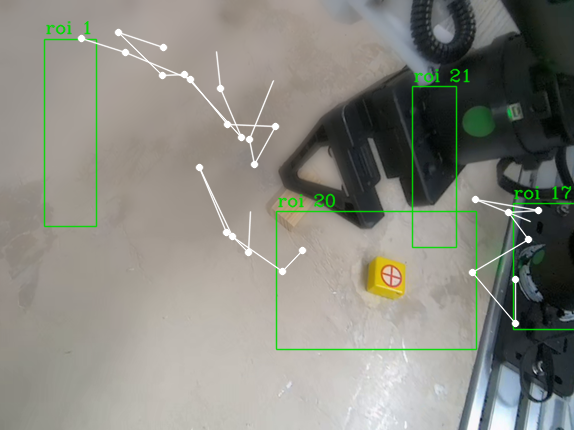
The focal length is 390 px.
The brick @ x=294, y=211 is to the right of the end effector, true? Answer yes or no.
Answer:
Yes
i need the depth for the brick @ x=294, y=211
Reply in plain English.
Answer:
Around 38.8 cm.
